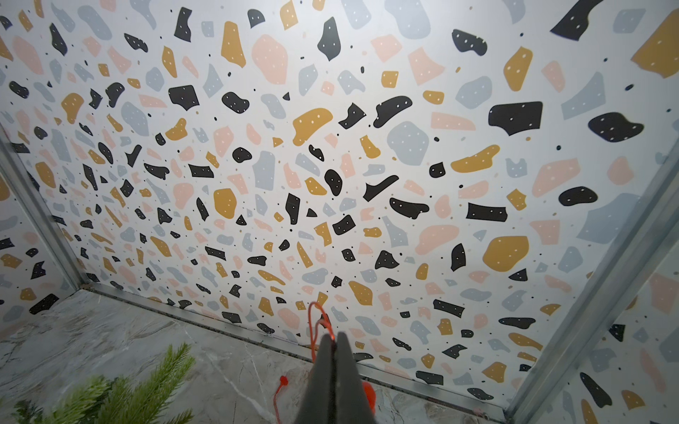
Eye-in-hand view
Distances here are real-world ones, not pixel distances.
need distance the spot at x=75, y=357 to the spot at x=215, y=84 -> 65.4 cm
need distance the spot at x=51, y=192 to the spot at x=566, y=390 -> 117.5 cm
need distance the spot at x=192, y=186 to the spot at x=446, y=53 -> 48.8 cm
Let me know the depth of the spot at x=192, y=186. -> 48.6 cm
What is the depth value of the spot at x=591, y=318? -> 34.0 cm
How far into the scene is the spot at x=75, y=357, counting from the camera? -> 53.8 cm
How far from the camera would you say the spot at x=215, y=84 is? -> 38.7 cm
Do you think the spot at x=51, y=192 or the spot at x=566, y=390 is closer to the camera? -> The spot at x=566, y=390
